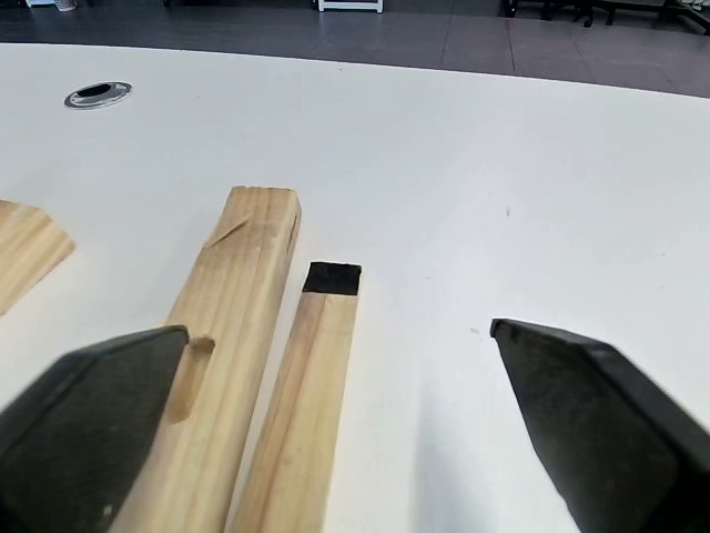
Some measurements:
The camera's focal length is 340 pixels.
The picture puts pixel [348, 104] at a depth of twenty-nine centimetres.
Measured from the camera, the farther of pixel [407, 381] and pixel [541, 258] is pixel [541, 258].
In this image, the depth of pixel [398, 227] is roughly twenty centimetres.
The vector from pixel [413, 285] to pixel [398, 227] has a length of four centimetres.
Depth-wise, of pixel [134, 464] and pixel [413, 285], the nearer is pixel [134, 464].
